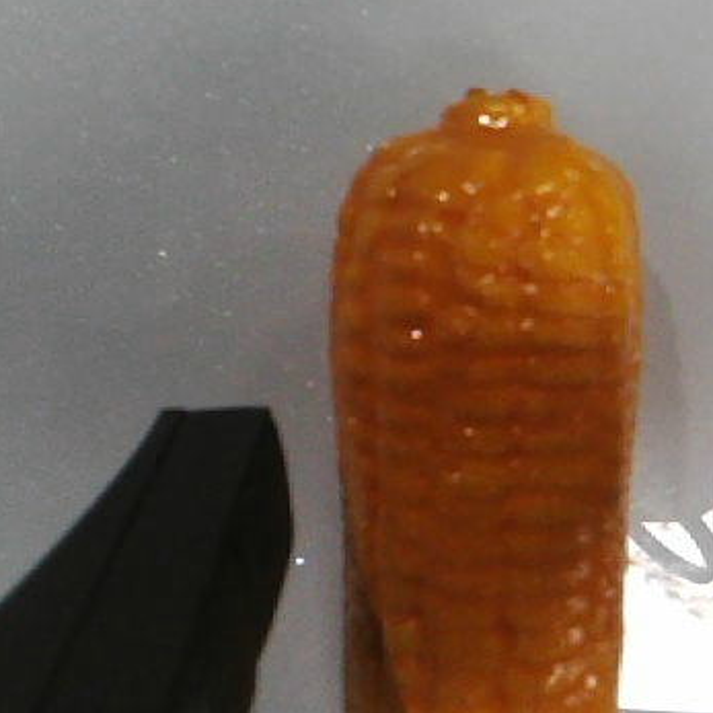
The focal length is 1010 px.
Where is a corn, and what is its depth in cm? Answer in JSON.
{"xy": [490, 424], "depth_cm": 12.2}
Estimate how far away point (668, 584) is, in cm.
16.6
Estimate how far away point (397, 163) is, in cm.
13.1
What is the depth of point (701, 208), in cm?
16.7
